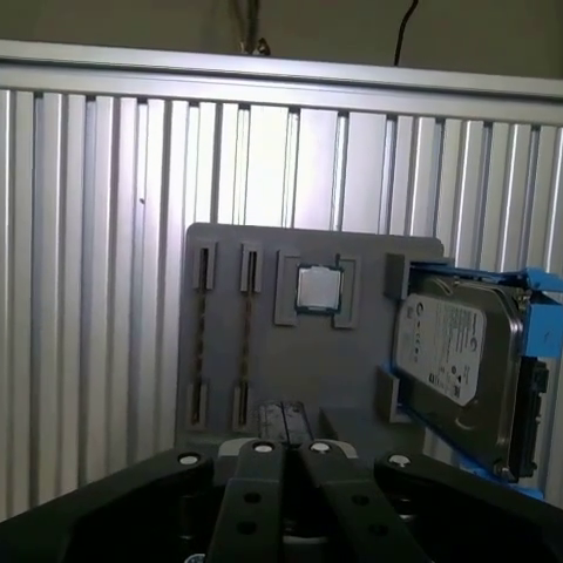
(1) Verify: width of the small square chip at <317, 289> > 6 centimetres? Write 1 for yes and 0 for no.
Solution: 0
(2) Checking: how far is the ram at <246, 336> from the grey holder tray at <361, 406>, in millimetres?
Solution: 112 millimetres
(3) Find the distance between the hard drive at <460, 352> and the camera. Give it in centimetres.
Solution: 27.6 centimetres
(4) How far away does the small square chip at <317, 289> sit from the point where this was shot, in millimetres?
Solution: 358 millimetres
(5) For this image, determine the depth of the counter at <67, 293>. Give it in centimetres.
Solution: 37.0 centimetres
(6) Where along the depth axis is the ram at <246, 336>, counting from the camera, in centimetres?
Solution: 36.7 centimetres
